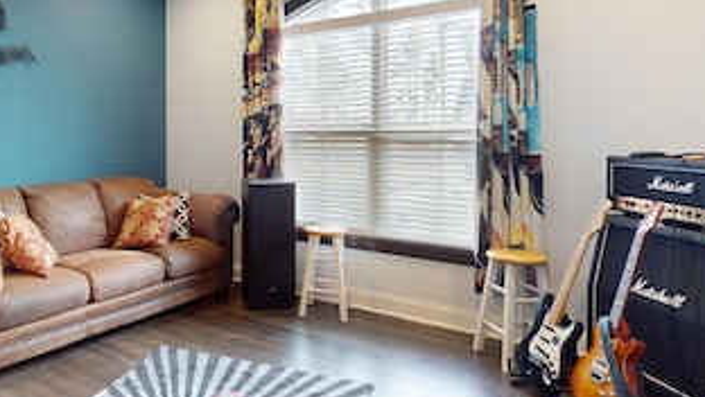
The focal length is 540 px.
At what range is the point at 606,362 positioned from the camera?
8.17 ft

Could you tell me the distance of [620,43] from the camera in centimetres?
326

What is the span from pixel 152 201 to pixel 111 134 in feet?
2.81

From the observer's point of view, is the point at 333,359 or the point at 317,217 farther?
the point at 317,217

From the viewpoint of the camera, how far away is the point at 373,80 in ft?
13.1

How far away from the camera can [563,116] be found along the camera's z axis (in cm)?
340

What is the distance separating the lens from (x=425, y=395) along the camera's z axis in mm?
2764

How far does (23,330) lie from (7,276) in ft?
1.17

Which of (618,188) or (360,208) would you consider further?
(360,208)

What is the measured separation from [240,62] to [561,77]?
229 cm

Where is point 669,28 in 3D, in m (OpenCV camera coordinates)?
(1.53, -0.87, 3.15)

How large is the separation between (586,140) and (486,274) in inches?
36.2

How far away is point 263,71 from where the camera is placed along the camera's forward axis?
162 inches

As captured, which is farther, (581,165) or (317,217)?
(317,217)

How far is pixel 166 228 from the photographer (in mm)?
3699

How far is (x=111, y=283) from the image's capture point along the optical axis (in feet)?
9.83

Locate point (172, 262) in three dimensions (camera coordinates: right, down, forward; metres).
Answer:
(-1.25, 0.44, 3.49)

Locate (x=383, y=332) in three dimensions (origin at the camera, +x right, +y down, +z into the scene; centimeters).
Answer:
(14, 86, 360)

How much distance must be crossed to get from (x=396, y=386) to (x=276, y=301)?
1.33m

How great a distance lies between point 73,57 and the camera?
147 inches

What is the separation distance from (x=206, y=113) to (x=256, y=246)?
1.41m
